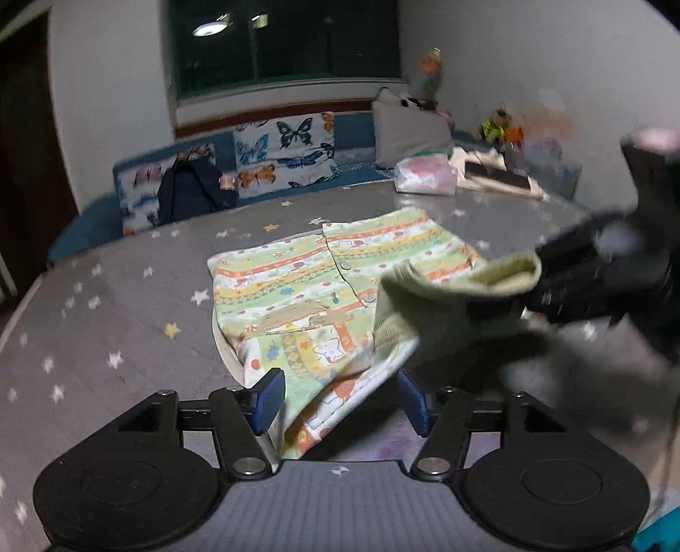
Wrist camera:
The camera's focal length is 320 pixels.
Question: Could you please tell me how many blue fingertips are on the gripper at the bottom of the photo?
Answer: Two blue fingertips

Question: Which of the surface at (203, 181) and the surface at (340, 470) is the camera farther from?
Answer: My answer is the surface at (203, 181).

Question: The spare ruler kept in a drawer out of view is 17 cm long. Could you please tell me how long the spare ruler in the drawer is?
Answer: The spare ruler is 17 cm long.

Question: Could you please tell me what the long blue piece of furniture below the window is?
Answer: It is a sofa.

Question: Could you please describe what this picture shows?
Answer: A black robotic gripper on the right holds up part of a colourful patterned cloth on a grey, star-patterned surface, with another gripper in the foreground and seating with butterfly-print cushions behind.

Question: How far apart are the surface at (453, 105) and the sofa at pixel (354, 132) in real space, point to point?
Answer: About 96.5 centimetres apart.

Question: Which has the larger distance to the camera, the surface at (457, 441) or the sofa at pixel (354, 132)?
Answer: The sofa at pixel (354, 132) lies farther out.

